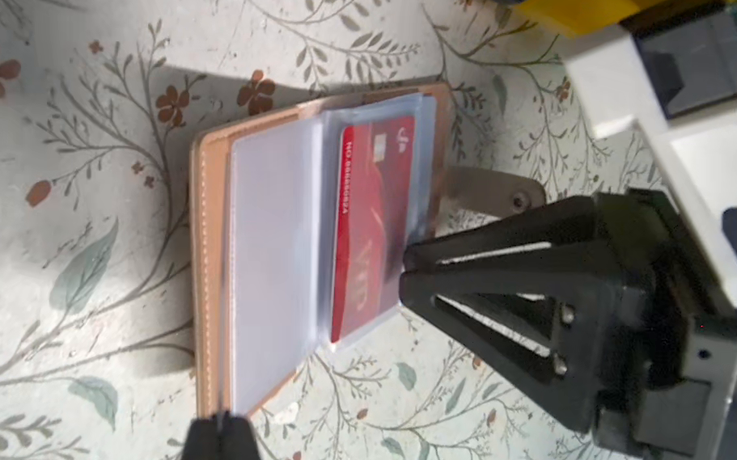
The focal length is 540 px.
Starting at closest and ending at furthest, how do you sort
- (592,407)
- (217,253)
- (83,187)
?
(83,187)
(217,253)
(592,407)

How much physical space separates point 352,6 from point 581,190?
0.266 metres

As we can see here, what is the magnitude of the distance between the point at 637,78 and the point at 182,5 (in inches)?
5.66

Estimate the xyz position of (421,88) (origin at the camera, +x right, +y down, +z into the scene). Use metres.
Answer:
(0.022, -0.060, 0.255)

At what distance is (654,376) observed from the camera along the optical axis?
0.687 feet

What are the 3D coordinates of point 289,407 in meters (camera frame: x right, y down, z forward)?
(-0.037, 0.072, 0.254)

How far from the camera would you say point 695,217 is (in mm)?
206

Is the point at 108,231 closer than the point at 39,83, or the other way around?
the point at 39,83

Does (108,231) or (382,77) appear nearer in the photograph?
(108,231)

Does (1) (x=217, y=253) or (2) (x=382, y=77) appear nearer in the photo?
(1) (x=217, y=253)

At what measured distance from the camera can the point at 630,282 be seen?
21.2 centimetres

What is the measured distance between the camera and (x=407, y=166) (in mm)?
254

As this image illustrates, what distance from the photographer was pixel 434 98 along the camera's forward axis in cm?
26.1

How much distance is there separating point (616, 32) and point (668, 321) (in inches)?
3.48

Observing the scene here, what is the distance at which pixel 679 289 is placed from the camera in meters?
0.209

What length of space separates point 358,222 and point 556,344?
0.259 feet

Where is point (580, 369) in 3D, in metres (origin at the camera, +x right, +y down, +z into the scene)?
(0.068, 0.043, 0.225)

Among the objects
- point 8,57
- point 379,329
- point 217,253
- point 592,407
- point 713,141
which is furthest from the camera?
point 379,329

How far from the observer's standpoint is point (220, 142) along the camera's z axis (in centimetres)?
16.8

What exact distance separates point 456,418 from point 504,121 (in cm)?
17.1

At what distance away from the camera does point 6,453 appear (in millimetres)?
155

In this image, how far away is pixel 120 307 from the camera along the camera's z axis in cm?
17.2

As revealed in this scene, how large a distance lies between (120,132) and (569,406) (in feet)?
0.594
